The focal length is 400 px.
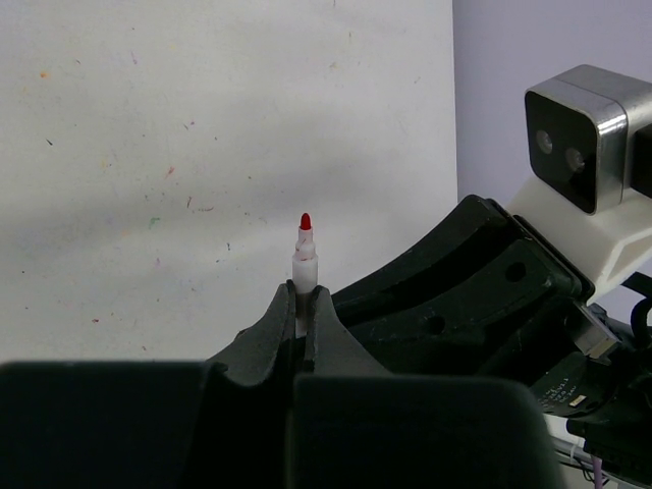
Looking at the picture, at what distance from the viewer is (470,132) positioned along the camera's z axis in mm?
696

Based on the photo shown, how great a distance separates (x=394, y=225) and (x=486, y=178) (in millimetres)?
264

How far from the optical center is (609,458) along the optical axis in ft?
0.698

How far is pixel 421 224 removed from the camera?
593mm

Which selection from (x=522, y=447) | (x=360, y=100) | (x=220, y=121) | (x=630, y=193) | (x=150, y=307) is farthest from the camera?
(x=360, y=100)

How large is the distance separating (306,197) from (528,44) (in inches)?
18.37

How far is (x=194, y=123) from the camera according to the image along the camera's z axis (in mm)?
308

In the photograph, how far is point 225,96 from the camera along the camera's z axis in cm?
32.7

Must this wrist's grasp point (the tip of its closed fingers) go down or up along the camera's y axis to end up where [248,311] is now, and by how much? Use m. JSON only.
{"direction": "down", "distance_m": 0.041}

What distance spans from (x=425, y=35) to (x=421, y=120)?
118 millimetres

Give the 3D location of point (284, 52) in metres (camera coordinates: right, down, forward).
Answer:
(-0.037, -0.181, 0.369)

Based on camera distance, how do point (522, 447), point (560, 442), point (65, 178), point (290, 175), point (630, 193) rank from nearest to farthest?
1. point (522, 447)
2. point (630, 193)
3. point (65, 178)
4. point (290, 175)
5. point (560, 442)

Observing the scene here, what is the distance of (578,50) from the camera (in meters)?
0.568

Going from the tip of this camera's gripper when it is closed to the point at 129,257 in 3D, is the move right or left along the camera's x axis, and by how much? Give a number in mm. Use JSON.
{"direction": "left", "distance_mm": 132}

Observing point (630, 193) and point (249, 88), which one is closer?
point (630, 193)

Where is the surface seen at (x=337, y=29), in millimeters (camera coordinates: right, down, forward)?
(14, -231, 420)

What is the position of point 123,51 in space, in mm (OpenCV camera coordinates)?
(-135, -131, 265)

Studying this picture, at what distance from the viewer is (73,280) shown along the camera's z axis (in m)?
0.255

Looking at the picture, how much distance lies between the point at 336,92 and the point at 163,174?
220 mm

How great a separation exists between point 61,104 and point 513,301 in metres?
0.271

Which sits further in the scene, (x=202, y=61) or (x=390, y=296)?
(x=202, y=61)

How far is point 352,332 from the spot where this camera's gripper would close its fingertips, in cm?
2.2

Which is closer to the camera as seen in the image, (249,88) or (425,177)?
(249,88)

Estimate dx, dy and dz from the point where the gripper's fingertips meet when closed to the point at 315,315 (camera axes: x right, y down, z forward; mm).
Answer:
(3, 1, -39)

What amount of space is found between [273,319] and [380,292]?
67 mm

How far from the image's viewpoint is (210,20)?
310 millimetres

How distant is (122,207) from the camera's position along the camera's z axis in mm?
274
